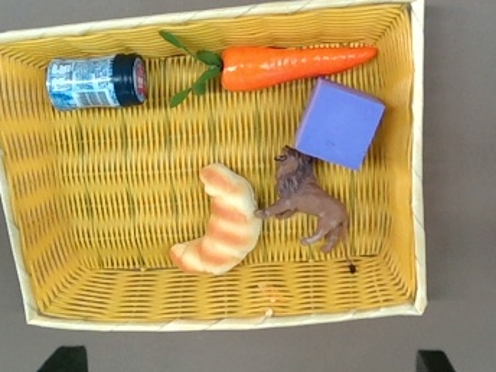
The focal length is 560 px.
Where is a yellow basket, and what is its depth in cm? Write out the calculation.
Pixel: (3, 173)
Opposite edges: (1, 190), (421, 152)
Apparent span = sqrt((421 - 1)^2 + (190 - 152)^2) = 422 px
Real span ≈ 38.2 cm
Depth = focal length * real span / apparent span = 560 * 38.2 / 422 = 50.7 cm
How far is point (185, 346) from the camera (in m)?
0.603
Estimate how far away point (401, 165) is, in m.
0.503
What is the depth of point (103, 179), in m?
0.563
